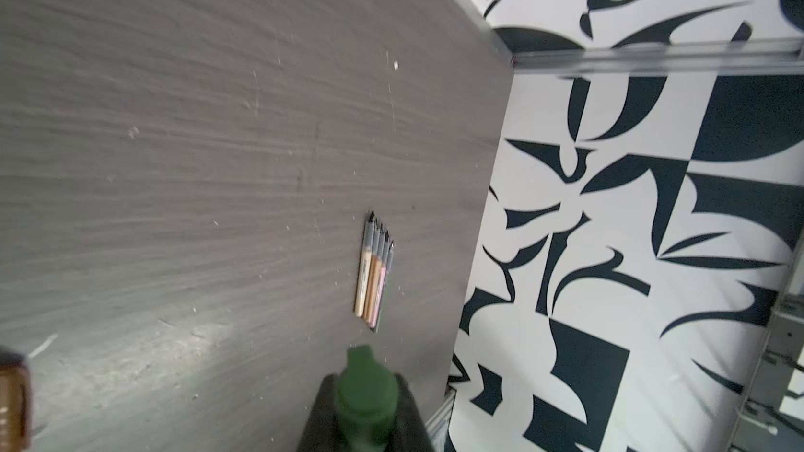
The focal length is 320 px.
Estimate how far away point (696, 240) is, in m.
0.531
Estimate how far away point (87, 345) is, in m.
0.194
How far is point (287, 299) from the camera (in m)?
0.309
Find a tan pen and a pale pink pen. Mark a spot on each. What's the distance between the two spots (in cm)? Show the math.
Tan pen: pixel (370, 226), depth ≈ 37.6 cm
Pale pink pen: pixel (389, 249), depth ≈ 41.9 cm
Gap in the image plane ≈ 4.1 cm
Depth gap = 41.9 − 37.6 = 4.3 cm
Straight-line distance = √(gap in the image plane² + depth gap²) = √(4.1² + 4.3²) = 5.9 cm
